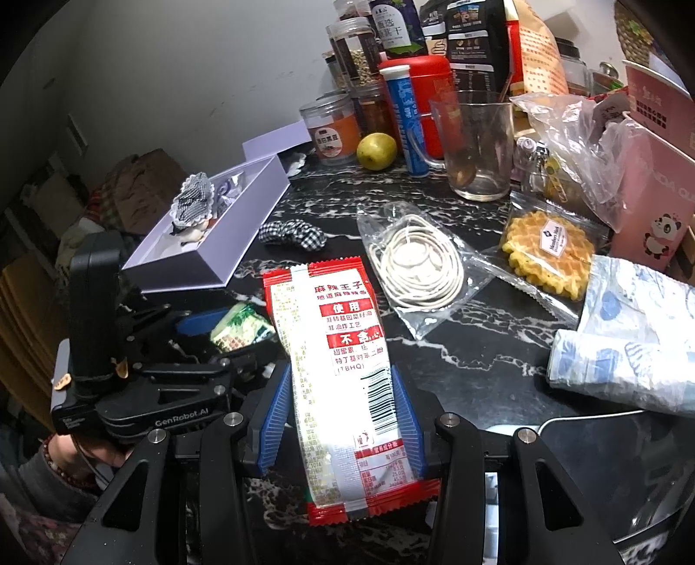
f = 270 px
What distance separates the spot at pixel (232, 333) from the spot at pixel (393, 284) in centimeters?

13.8 cm

Is the spot at pixel (393, 284) located more distant from the camera compared to the spot at pixel (408, 122)?

no

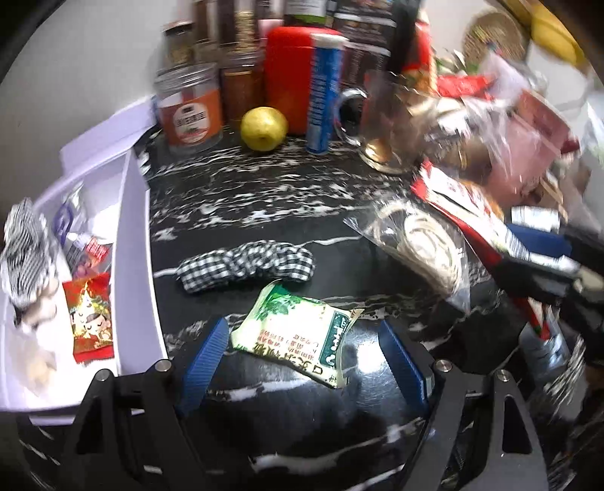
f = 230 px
What distance separates the spot at pixel (267, 292) from the spot at pixel (401, 304) in centimeters?

9.8 cm

Is the spot at pixel (199, 304) located more distant from the camera compared to the spot at pixel (177, 384)?

yes

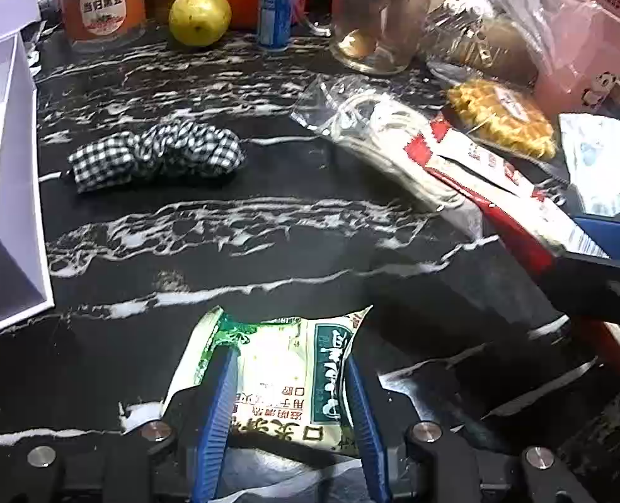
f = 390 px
What distance separates the spot at pixel (477, 329) from the spot at pixel (88, 243) in centimeters?

19.2 cm

Is the spot at pixel (477, 329) located more distant from the camera compared to the spot at pixel (176, 409)?

yes

